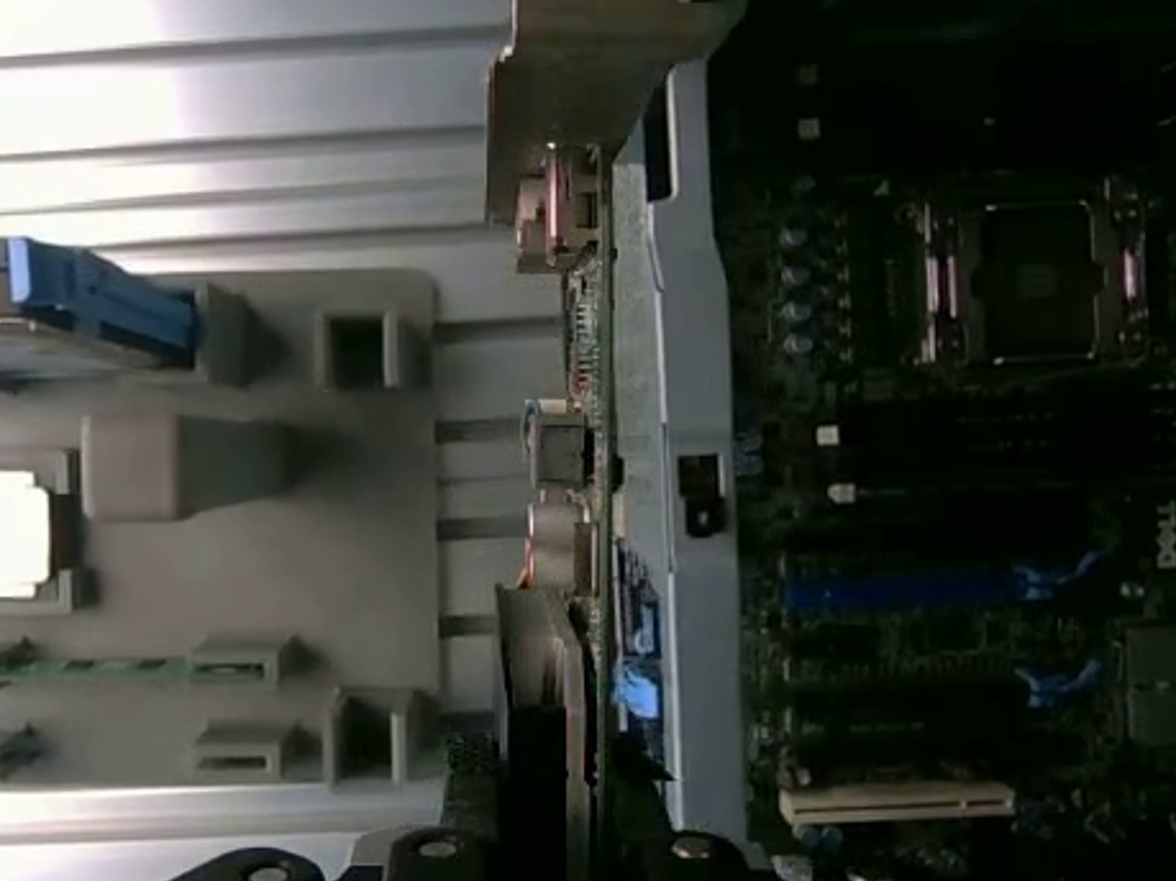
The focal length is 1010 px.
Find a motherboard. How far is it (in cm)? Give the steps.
Pixel: (1026, 267)
Endpoints: (1018, 44), (1018, 833)
Size in the image = 833 - 44 = 789 px
Actual size: about 30.4 cm
Distance from the camera = focal length * actual size / size in the image = 1010 * 30.4 / 789 = 38.9 cm
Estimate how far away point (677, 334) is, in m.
0.241
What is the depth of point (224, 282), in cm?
41.0
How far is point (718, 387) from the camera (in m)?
0.241
